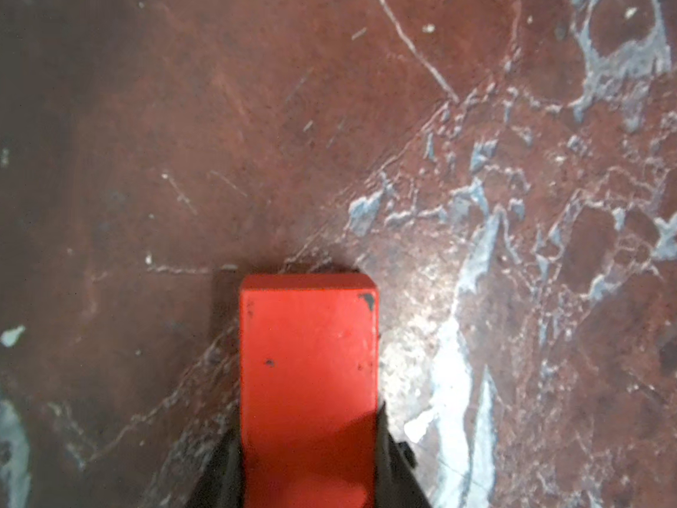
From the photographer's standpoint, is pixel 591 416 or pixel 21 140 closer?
pixel 21 140

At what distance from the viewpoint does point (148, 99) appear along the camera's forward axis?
0.085 meters

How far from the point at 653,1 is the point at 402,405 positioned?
119mm

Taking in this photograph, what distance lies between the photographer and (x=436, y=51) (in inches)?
3.80

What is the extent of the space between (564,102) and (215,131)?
89mm

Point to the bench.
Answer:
(16, 114)

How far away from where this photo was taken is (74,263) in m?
0.087

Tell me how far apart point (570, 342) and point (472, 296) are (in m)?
0.032

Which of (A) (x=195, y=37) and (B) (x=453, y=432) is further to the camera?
(B) (x=453, y=432)

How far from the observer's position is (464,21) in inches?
3.81

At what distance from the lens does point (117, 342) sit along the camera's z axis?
0.299ft

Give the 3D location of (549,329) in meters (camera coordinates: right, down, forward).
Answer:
(0.056, 0.018, 0.114)

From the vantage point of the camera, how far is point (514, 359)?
113mm

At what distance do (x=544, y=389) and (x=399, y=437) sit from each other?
0.137 ft

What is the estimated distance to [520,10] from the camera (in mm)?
99

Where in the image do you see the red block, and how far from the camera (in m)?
(307, 388), 0.084 m

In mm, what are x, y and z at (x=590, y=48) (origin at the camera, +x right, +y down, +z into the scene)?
(65, -50, 104)

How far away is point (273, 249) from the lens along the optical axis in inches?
3.76
